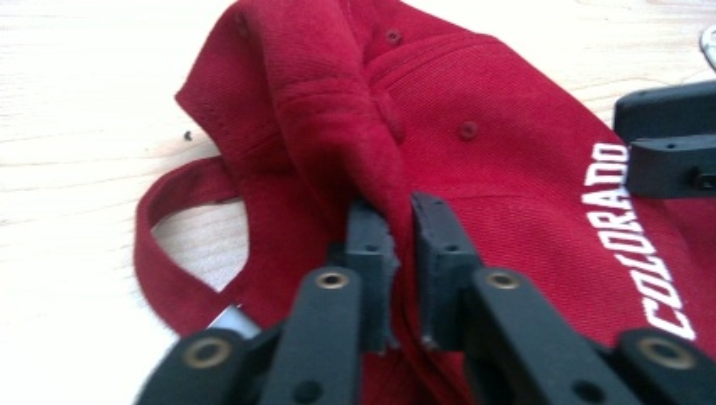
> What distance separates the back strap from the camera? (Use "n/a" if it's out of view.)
Close to 109 mm.
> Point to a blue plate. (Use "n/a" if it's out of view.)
n/a
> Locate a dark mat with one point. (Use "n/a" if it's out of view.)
n/a
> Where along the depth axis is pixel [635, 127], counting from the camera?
Around 162 mm.
